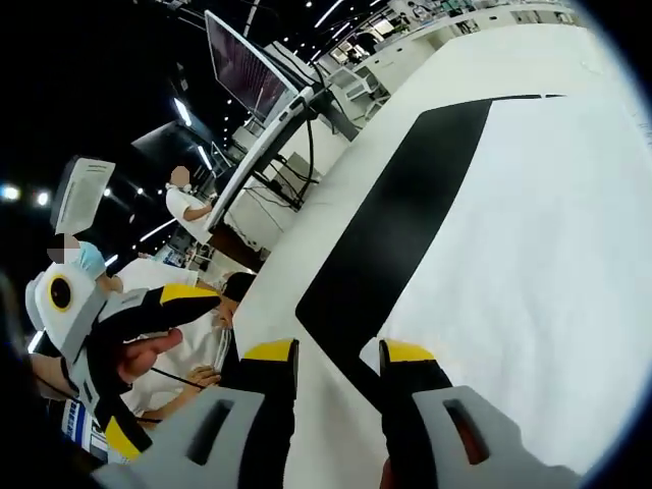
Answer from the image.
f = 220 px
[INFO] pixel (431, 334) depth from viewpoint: 10 cm
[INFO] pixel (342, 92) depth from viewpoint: 256 cm
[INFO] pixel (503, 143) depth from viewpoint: 12 cm
